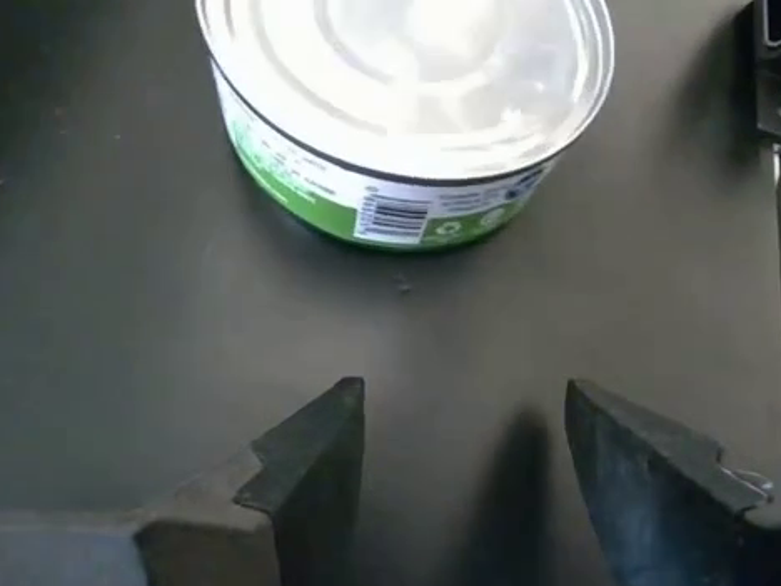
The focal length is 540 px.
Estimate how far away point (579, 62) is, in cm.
10.1
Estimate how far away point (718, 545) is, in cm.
6.0
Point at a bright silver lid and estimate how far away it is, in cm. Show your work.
Location: (431, 89)
Edges: (237, 89), (606, 89)
Apparent size = 606 - 237 = 369 px
Physical size ≈ 6.7 cm
Distance = focal length * physical size / apparent size = 540 * 6.7 / 369 = 9.8 cm
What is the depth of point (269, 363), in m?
0.108
